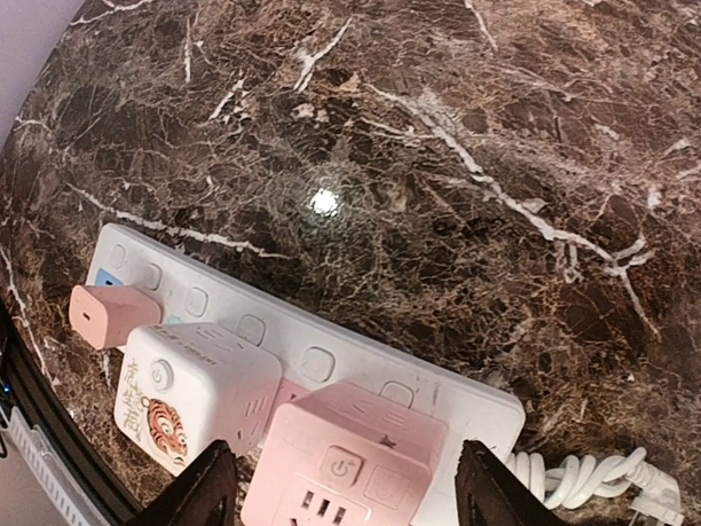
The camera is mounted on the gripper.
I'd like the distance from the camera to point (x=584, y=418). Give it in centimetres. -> It's roughly 17 cm from the lens.
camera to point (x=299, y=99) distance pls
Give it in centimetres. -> Roughly 25 cm from the viewpoint.
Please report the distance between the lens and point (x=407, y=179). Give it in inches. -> 9 in.
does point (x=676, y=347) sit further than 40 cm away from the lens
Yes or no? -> no
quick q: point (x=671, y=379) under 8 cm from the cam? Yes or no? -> no
